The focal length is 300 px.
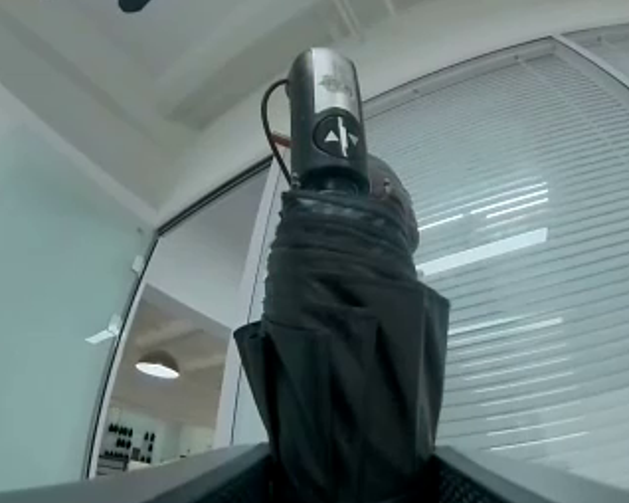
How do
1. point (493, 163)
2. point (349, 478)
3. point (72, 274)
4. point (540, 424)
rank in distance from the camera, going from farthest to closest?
point (72, 274) > point (493, 163) > point (540, 424) > point (349, 478)

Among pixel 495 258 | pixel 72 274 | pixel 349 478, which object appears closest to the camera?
pixel 349 478

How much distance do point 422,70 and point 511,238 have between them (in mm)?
766

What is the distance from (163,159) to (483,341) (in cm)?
215.3

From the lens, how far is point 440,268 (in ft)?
1.703

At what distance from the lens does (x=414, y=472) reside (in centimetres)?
7.6

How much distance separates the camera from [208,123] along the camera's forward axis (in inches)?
87.54

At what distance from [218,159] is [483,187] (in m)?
1.336

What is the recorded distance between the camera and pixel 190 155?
2.000 meters

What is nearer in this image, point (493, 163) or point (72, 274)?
point (493, 163)

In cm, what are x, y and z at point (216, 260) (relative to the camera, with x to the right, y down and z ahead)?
(-72.7, 5.5, 220.0)

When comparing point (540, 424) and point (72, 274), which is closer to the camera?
point (540, 424)

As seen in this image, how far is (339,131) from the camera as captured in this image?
4.94 inches

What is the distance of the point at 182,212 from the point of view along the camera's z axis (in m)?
1.514

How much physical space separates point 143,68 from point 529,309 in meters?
2.633

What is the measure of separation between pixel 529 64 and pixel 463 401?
1010 mm

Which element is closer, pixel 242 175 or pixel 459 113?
pixel 459 113

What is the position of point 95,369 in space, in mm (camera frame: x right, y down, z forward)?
(-961, 468, 1094)

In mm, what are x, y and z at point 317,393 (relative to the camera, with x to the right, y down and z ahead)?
(0, 40, 78)

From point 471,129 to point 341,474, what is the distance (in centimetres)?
83.5

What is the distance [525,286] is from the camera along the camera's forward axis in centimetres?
40.6

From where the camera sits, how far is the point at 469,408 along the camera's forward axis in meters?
0.349

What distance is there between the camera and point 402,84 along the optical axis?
37.33 inches
